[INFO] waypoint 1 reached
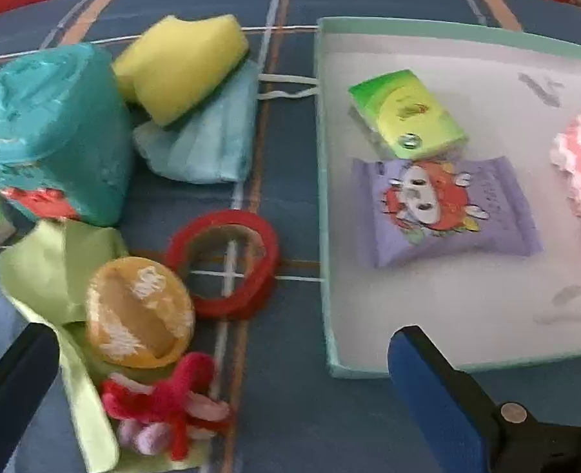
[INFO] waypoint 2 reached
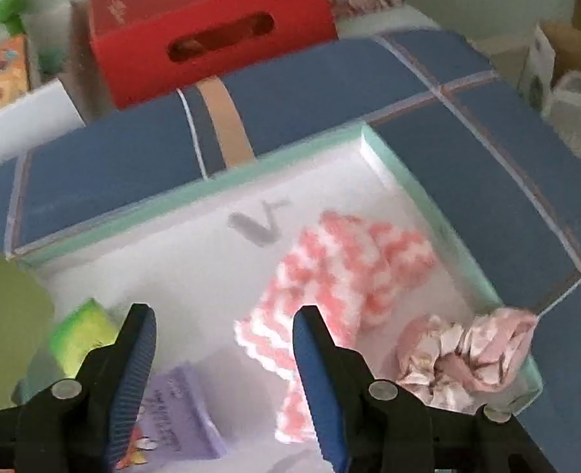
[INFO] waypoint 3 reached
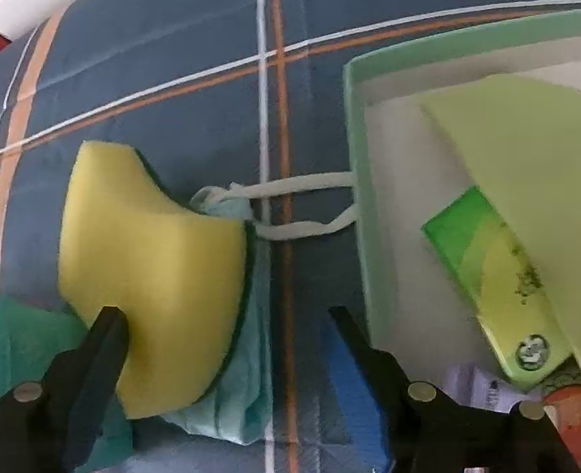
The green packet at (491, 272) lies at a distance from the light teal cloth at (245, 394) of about 3.5 inches.
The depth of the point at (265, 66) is 7.2 inches.
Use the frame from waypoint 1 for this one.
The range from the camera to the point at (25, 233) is 8.4 inches.
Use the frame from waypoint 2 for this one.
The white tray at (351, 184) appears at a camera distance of 11.9 inches.
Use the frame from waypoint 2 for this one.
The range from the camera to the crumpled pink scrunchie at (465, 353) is 8.2 inches.
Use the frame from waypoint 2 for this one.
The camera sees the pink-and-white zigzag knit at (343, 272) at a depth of 7.8 inches.
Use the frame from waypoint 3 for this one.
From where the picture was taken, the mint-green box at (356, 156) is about 4.8 inches away.
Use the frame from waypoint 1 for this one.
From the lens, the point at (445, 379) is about 3.3 inches away.
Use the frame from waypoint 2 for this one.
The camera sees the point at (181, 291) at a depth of 10.5 inches.
